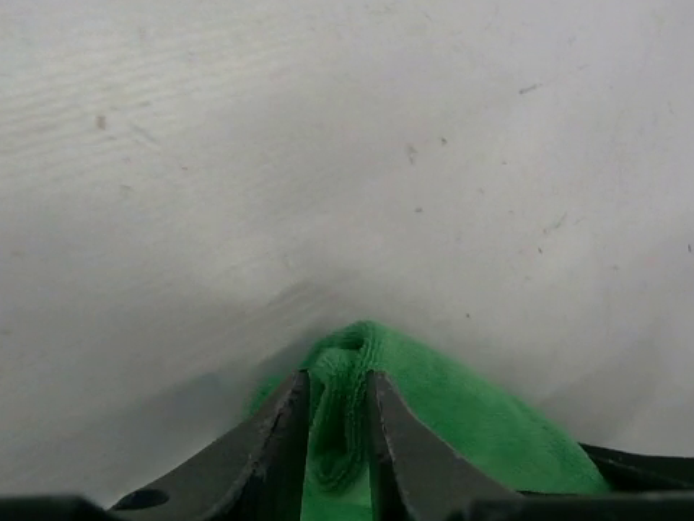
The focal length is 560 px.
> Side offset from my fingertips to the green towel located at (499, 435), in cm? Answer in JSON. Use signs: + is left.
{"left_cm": -5}
